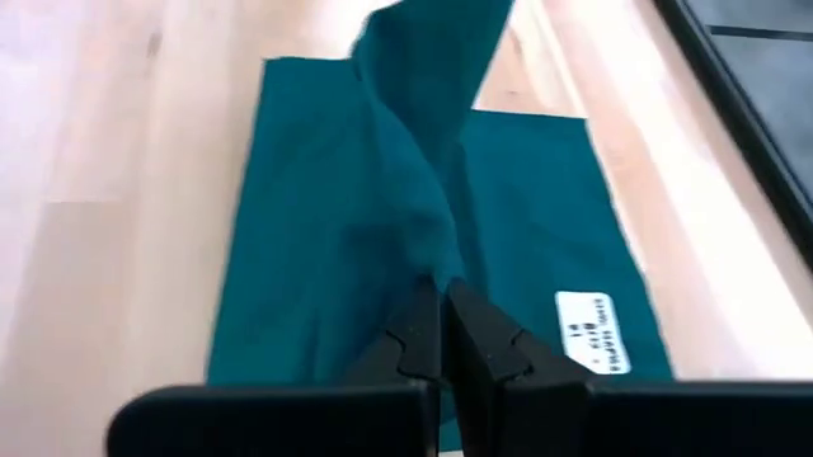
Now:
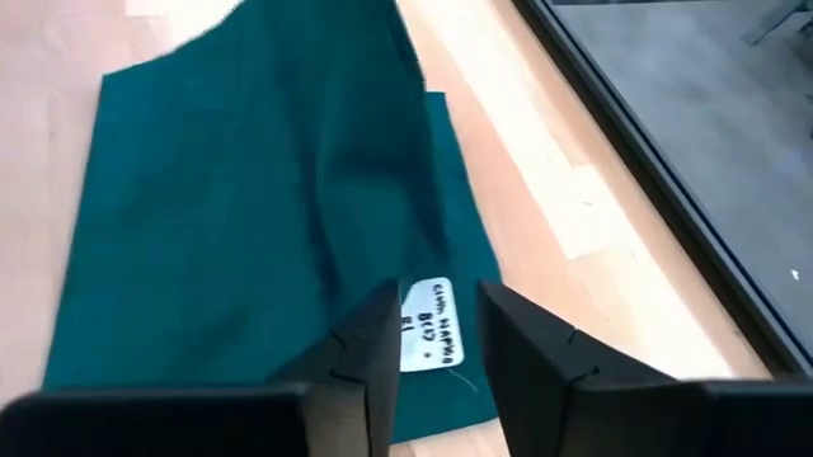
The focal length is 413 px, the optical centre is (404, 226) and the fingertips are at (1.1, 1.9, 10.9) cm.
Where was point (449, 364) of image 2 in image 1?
[617, 372]
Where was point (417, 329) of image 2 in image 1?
[583, 337]
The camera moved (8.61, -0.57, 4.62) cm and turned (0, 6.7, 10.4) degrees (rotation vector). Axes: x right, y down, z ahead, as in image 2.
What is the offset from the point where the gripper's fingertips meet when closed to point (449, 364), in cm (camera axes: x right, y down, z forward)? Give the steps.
In image 1: (617, 372)
Lens distortion: small
Corrected for the turn = (617, 372) rotated by (0, -6.7, -10.4) degrees = (580, 330)
Shift in x = 580 - 449 = 131 px
Pixels from centre = 580 - 404 = 176 px
Depth = (focal length * move right - pixels from centre * move ahead) / shift = (413 * 8.61 - 176 * 4.62) / 131 = (3555.93 - 813.12) / 131 = 2742.81 / 131 = 20.9 cm
Right of the camera = (x - centre x) * depth / focal length = (449 - 404) * 20.9 / 413 = 2.3 cm
Down from the camera = (y - centre y) * depth / focal length = (364 - 226) * 20.9 / 413 = 7.0 cm
From the fingertips = (right, down, depth) - fingertips = (2.3, 7.0, 20.9) - (1.1, 1.9, 10.9) = (1.2, 5.1, 10.0) cm
Between the fingers? no
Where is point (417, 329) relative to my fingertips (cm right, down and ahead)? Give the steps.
In image 1: (583, 337)
Lens distortion: small
Corrected for the turn = (583, 337) rotated by (0, -6.7, -10.4) degrees = (544, 304)
Shift in x = 544 - 417 = 127 px
Pixels from centre = 544 - 404 = 140 px
Depth = (focal length * move right - pixels from centre * move ahead) / shift = (413 * 8.61 - 140 * 4.62) / 127 = (3555.93 - 646.8) / 127 = 2909.13 / 127 = 22.9 cm
Right of the camera = (x - centre x) * depth / focal length = (417 - 404) * 22.9 / 413 = 0.7 cm
Down from the camera = (y - centre y) * depth / focal length = (329 - 226) * 22.9 / 413 = 5.7 cm
From the fingertips = (right, down, depth) - fingertips = (0.7, 5.7, 22.9) - (1.1, 1.9, 10.9) = (-0.4, 3.8, 12.0) cm
Between the fingers? no
